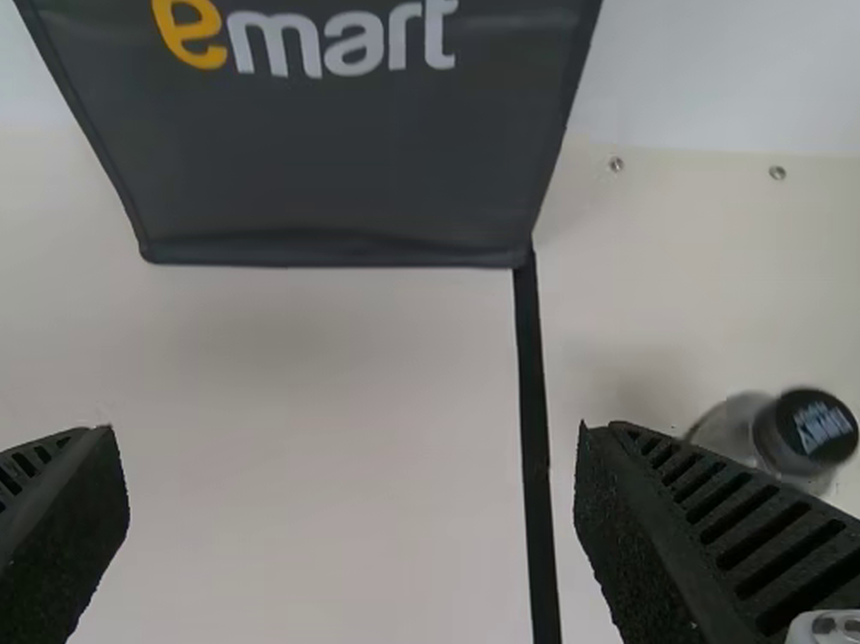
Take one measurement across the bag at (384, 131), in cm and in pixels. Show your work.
True span ~ 29.0 cm
Edges: (83, 131), (564, 131)
Apparent span = 564 - 83 = 481 px
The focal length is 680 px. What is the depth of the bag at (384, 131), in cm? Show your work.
Distance = focal length * true span / apparent span = 680 * 29.0 / 481 = 41.0 cm
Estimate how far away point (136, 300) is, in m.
0.502
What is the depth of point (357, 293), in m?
0.511
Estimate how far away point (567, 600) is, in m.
0.424
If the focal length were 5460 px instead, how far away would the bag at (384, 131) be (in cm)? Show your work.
Distance = focal length * true span / apparent span = 5460 * 29.0 / 481 = 329.2 cm
